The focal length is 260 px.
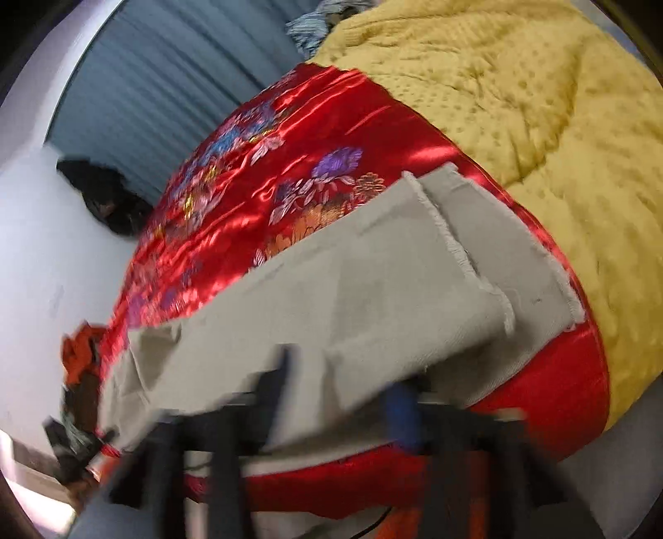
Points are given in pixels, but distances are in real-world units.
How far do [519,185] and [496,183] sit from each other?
2.1 centimetres

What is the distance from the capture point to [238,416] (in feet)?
0.224

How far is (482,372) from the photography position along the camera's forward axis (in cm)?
10.8

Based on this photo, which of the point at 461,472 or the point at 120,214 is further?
the point at 120,214

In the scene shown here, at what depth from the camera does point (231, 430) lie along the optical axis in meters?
0.061

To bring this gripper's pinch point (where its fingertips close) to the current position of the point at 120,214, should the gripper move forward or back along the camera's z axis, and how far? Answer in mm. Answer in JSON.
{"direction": "forward", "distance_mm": 1726}

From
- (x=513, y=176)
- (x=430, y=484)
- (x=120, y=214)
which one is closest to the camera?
(x=430, y=484)

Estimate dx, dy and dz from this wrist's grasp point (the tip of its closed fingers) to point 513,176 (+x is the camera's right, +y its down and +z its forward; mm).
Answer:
(142, -123, 24)

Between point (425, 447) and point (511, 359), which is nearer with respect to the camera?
point (425, 447)

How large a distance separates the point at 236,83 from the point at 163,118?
0.804m

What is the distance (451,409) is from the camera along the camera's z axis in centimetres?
6.7

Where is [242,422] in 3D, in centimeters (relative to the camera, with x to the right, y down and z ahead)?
(-2.9, 4.3, 6.7)

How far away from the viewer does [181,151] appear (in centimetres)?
198.6

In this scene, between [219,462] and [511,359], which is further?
[511,359]

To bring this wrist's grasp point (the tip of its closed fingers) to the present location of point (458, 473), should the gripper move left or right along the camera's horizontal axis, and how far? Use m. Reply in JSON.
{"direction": "right", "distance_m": 0.028}

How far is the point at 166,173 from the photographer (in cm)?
210.9

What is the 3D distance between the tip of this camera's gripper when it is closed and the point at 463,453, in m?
0.087

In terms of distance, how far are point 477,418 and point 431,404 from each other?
0.64 inches

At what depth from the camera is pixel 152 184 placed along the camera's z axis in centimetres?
214.9

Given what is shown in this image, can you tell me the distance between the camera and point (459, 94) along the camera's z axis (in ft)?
0.738

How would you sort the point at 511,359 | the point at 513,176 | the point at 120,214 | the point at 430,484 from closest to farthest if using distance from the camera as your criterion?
the point at 430,484 → the point at 511,359 → the point at 513,176 → the point at 120,214

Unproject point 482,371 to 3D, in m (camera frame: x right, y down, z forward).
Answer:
(0.075, 0.044, 0.108)

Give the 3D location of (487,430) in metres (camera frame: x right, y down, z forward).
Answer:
(0.045, 0.044, 0.057)

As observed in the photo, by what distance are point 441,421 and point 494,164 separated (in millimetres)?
205

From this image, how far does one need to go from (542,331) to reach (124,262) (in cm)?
307.4

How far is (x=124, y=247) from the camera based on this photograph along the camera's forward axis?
6.829 feet

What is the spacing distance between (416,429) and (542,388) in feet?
0.303
